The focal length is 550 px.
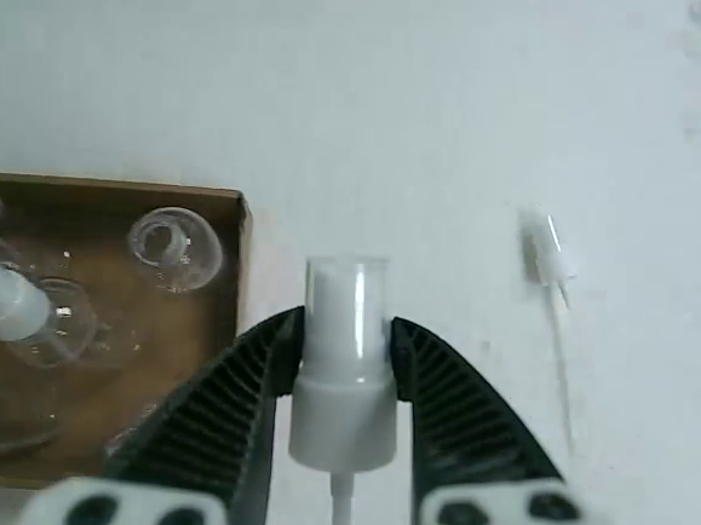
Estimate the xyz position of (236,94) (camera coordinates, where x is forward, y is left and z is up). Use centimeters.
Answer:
(36.7, 7.6, 11.2)

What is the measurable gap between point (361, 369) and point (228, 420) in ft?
0.122

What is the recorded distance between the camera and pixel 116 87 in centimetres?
36.8

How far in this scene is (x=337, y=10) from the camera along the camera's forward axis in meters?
0.378

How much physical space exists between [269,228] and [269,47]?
127 millimetres

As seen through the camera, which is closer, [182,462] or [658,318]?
[182,462]

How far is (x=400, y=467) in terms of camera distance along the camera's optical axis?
325 mm

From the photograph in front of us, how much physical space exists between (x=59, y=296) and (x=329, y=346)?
0.851ft

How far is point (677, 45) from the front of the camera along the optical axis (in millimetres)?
388

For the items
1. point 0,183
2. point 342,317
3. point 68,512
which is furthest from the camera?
point 0,183

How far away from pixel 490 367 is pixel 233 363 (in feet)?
0.834

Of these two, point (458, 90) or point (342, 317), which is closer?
point (342, 317)

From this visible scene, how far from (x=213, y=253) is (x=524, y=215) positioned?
19.8cm

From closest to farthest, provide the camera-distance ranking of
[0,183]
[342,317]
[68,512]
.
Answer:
[68,512] → [342,317] → [0,183]

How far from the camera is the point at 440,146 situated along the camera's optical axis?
363 millimetres

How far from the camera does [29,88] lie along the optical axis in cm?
36.6

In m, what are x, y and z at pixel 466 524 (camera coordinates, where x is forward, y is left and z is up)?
(0.075, -0.016, -0.036)

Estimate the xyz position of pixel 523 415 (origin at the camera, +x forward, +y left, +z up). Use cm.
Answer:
(33.5, -10.5, -9.2)

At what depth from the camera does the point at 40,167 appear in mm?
353

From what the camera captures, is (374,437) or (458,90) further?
(458,90)

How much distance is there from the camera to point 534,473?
0.086m

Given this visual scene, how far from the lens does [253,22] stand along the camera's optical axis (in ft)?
1.233

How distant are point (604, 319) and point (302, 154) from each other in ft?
0.719
